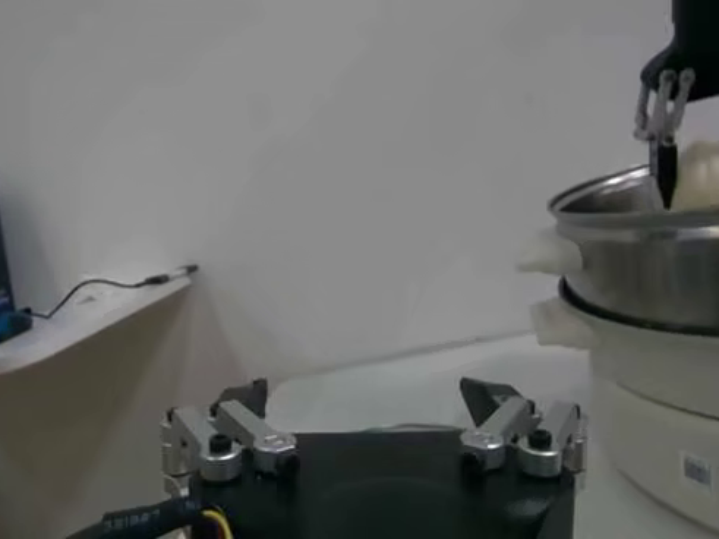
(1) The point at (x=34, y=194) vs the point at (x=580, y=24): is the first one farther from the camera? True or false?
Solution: true
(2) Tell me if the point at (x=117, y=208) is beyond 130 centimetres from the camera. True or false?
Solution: false
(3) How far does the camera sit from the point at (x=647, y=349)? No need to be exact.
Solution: 30 centimetres
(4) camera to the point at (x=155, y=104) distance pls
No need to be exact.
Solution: 72 centimetres
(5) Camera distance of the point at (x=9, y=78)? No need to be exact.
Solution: 74 centimetres
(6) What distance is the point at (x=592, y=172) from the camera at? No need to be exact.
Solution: 66 centimetres
